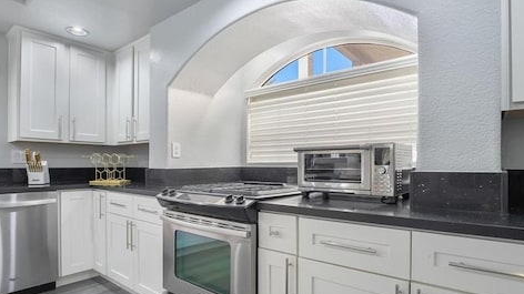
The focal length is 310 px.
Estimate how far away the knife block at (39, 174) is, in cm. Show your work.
Endpoints: (42, 160), (42, 185)
Physical size ≈ 22.5 cm
Size in pixels = 185 - 160 = 25 px
Distance = focal length · physical size / size in pixels = 310 · 22.5 / 25 = 279.0 cm
